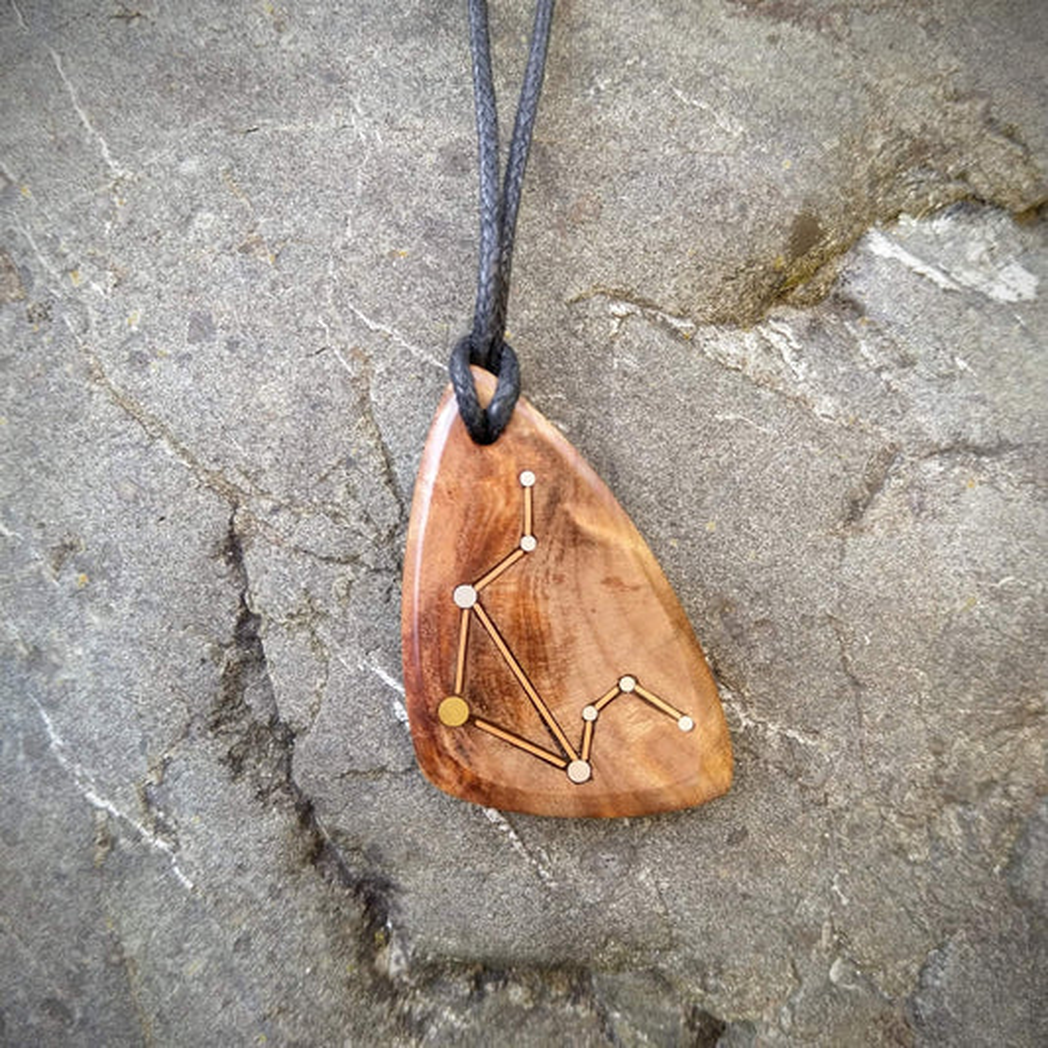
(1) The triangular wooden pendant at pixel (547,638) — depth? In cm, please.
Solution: 10.6 centimeters.
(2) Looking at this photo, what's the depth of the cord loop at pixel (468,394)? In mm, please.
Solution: 104 millimeters.
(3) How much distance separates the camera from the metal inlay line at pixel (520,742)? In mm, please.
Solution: 106 millimeters.
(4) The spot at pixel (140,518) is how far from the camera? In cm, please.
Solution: 11.3 centimeters.
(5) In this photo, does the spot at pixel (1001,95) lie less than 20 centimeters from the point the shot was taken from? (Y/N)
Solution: Y.
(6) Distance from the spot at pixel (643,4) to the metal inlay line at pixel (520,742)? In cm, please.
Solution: 7.6 centimeters.
